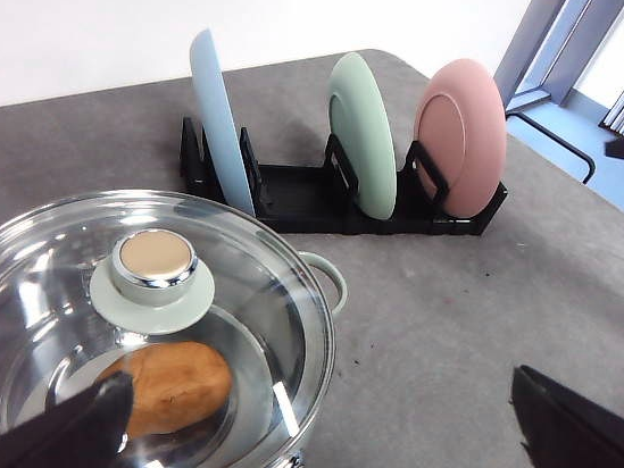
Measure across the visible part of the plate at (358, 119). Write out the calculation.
Physical size ≈ 19.0 cm
Edge pixels: (342, 57), (382, 218)
Size in pixels = sqrt((382 - 342)^2 + (218 - 57)^2) = 166 px
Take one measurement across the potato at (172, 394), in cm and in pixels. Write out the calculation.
Physical size ≈ 6.0 cm
Edge pixels: (151, 346), (186, 425)
Size in pixels = sqrt((186 - 151)^2 + (425 - 346)^2) = 86 px
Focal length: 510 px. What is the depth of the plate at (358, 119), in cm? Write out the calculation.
Depth = focal length * physical size / size in pixels = 510 * 19.0 / 166 = 58.4 cm
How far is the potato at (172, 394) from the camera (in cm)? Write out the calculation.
Depth = focal length * physical size / size in pixels = 510 * 6.0 / 86 = 35.6 cm
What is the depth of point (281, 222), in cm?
62.2
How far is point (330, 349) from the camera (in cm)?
35.3
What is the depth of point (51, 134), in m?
0.648
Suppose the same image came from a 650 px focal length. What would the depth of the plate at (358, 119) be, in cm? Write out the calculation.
Depth = focal length * physical size / size in pixels = 650 * 19.0 / 166 = 74.4 cm
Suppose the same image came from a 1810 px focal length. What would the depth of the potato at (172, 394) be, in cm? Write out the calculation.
Depth = focal length * physical size / size in pixels = 1810 * 6.0 / 86 = 126.3 cm
